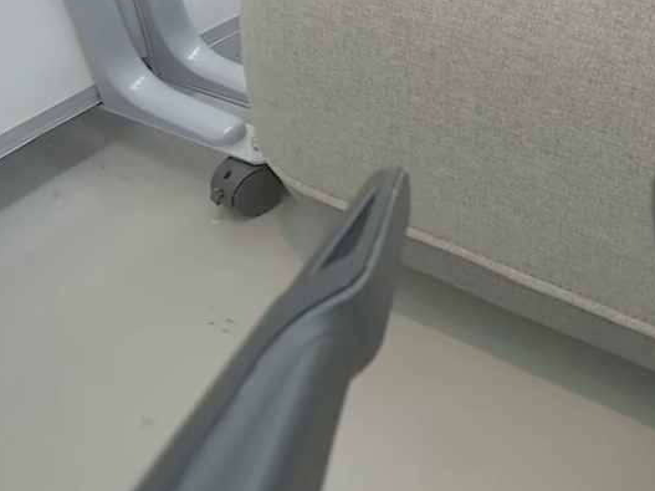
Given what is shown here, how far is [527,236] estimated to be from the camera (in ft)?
1.095

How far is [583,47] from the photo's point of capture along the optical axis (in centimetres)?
25.5

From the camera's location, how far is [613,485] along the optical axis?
1.239 ft

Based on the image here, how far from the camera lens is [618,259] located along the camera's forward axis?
302mm

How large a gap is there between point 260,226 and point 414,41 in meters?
0.300

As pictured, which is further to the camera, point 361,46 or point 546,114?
point 361,46

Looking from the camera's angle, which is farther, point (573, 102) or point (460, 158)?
point (460, 158)

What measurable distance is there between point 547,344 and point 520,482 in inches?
4.16

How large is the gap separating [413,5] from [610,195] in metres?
0.141

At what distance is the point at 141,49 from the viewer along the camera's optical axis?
620 mm

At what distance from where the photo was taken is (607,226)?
0.294 m

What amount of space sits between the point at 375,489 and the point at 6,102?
0.425m

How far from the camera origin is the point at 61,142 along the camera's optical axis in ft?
2.243

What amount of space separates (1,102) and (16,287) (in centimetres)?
15.0

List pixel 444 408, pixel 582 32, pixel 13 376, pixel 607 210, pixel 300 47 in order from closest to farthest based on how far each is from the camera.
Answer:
1. pixel 582 32
2. pixel 607 210
3. pixel 300 47
4. pixel 444 408
5. pixel 13 376

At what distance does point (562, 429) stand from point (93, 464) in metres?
0.293

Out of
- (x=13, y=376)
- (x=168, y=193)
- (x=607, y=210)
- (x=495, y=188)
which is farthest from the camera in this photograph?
(x=168, y=193)

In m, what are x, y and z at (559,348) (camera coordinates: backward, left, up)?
(-0.449, -0.172, -0.081)

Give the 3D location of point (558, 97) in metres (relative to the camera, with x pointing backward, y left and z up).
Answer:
(-0.272, -0.108, 0.069)

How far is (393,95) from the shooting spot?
334 millimetres

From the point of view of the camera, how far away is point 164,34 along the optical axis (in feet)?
2.035

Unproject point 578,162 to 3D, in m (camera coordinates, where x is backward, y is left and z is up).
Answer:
(-0.283, -0.121, 0.039)
